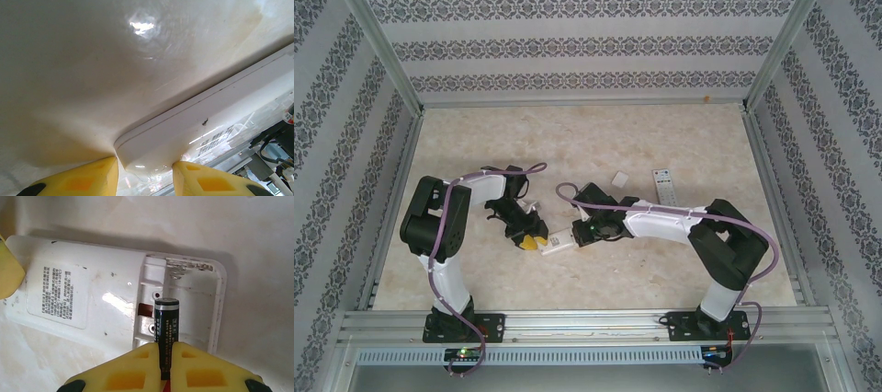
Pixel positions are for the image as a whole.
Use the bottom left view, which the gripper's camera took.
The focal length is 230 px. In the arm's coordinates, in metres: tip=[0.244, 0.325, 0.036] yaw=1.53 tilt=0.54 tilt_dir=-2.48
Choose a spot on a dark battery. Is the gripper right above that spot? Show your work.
Dark battery: at (166, 322)
Going straight down, the gripper lands at: (182, 335)
Error right in the image ~ 0.002 m
Error up in the image ~ 0.014 m
Image right, in the arm's axes = (cos(yaw), sin(yaw)) = (cos(1.53), sin(1.53)) = (0.041, 0.999)
Image up, in the arm's axes = (-sin(yaw), cos(yaw)) = (-0.999, 0.041)
Move = error right * image right + error up * image up = 0.002 * (0.041, 0.999) + 0.014 * (-0.999, 0.041) = (-0.014, 0.003) m
Goal = tip + move = (0.244, 0.325) + (-0.014, 0.003) = (0.230, 0.328) m
Distance to move = sqrt((-0.014)**2 + 0.003**2) = 0.014 m
Lined up (within 0.02 m)? 0.014 < 0.02, so yes
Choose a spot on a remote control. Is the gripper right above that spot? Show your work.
Remote control: at (85, 294)
Going straight down, the gripper lands at: (182, 335)
Error right in the image ~ -0.043 m
Error up in the image ~ 0.021 m
Image right, in the arm's axes = (cos(yaw), sin(yaw)) = (cos(1.53), sin(1.53)) = (0.041, 0.999)
Image up, in the arm's axes = (-sin(yaw), cos(yaw)) = (-0.999, 0.041)
Move = error right * image right + error up * image up = -0.043 * (0.041, 0.999) + 0.021 * (-0.999, 0.041) = (-0.023, -0.042) m
Goal = tip + move = (0.244, 0.325) + (-0.023, -0.042) = (0.221, 0.283) m
Distance to move = sqrt((-0.023)**2 + (-0.042)**2) = 0.048 m
Lined up (within 0.02 m)? 0.048 >= 0.02, so no
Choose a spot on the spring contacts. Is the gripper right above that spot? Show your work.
Spring contacts: at (183, 265)
Going straight down, the gripper lands at: (182, 335)
Error right in the image ~ 0.004 m
Error up in the image ~ 0.035 m
Image right, in the arm's axes = (cos(yaw), sin(yaw)) = (cos(1.53), sin(1.53)) = (0.041, 0.999)
Image up, in the arm's axes = (-sin(yaw), cos(yaw)) = (-0.999, 0.041)
Move = error right * image right + error up * image up = 0.004 * (0.041, 0.999) + 0.035 * (-0.999, 0.041) = (-0.035, 0.005) m
Goal = tip + move = (0.244, 0.325) + (-0.035, 0.005) = (0.209, 0.330) m
Distance to move = sqrt((-0.035)**2 + 0.005**2) = 0.035 m
Lined up (within 0.02 m)? 0.035 >= 0.02, so no
